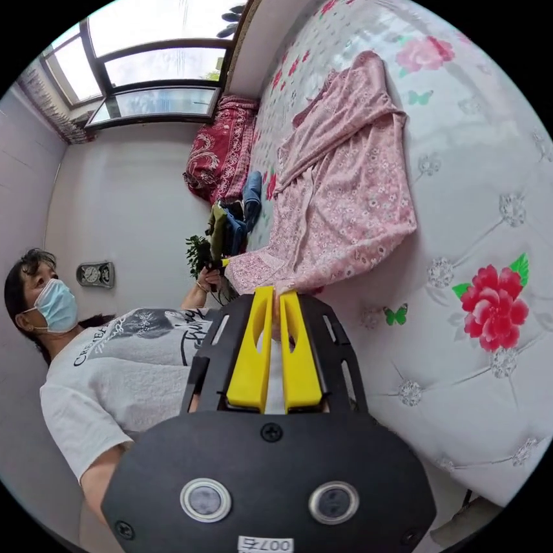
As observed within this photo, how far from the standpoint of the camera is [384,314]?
0.723 ft

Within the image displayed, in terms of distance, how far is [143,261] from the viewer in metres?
1.52

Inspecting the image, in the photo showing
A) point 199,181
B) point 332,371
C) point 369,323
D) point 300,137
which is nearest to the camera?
point 332,371

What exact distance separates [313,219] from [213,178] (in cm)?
135.8

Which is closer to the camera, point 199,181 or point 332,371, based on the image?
point 332,371

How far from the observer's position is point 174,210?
1.61m

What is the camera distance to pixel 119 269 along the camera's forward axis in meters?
1.42

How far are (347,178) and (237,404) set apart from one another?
1.094ft

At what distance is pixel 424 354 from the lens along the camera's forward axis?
6.25 inches

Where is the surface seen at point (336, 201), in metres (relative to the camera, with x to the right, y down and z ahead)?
(0.108, -0.136, 0.305)

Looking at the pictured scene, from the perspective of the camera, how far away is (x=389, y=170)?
20.0cm

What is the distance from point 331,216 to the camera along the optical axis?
0.31 meters

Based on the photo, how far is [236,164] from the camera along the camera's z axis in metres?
1.29

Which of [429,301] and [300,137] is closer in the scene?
[429,301]

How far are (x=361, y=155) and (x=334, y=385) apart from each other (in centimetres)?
32.1

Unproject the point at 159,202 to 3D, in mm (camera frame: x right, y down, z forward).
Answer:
(-1165, -778, 1538)

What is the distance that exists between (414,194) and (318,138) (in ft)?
0.92

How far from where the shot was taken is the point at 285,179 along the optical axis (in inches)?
20.61

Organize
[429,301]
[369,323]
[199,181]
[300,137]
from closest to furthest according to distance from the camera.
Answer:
1. [429,301]
2. [369,323]
3. [300,137]
4. [199,181]

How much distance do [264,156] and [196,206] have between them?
3.634 feet

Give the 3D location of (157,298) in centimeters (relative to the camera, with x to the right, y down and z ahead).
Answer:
(-122.5, 20.1, 161.1)

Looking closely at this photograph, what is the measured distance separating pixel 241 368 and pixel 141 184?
218.1cm

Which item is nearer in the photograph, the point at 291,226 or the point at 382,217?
the point at 382,217
